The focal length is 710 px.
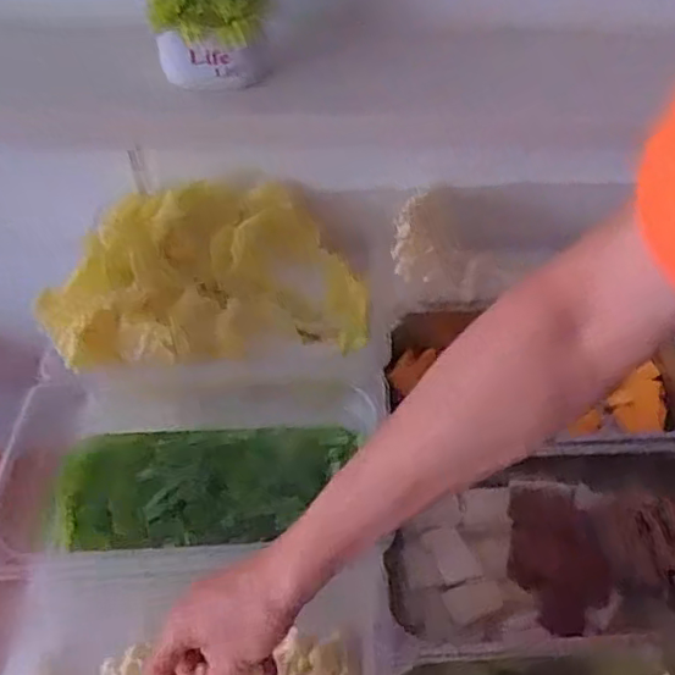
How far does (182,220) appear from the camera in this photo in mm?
782

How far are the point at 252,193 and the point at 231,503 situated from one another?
1.126 feet

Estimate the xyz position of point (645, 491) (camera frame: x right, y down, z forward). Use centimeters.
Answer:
(28.3, 14.1, 64.1)

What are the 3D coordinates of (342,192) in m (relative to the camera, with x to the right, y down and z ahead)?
(0.007, -0.172, 0.835)

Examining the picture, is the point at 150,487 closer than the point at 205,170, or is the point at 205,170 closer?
the point at 150,487

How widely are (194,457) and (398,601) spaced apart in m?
0.235

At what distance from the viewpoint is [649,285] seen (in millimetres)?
357

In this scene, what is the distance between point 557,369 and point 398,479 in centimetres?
11.3

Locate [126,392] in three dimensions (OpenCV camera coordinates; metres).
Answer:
(-0.189, 0.048, 0.685)

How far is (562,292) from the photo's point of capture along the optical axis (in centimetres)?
36.8

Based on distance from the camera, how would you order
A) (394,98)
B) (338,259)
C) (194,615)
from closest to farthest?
(194,615) < (394,98) < (338,259)

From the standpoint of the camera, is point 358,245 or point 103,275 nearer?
point 103,275

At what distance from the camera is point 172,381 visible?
0.689 meters

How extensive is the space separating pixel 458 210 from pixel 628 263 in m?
0.484

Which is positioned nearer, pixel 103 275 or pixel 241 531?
pixel 241 531

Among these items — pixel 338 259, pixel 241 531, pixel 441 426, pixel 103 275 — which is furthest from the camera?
pixel 338 259

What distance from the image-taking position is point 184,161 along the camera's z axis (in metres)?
0.805

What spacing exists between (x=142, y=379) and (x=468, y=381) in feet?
1.243

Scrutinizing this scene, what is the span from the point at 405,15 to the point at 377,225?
0.340 meters

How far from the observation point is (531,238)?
86.0cm

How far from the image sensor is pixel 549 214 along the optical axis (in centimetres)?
84.6

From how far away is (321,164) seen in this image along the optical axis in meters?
0.804

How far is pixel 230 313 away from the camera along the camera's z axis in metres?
0.764
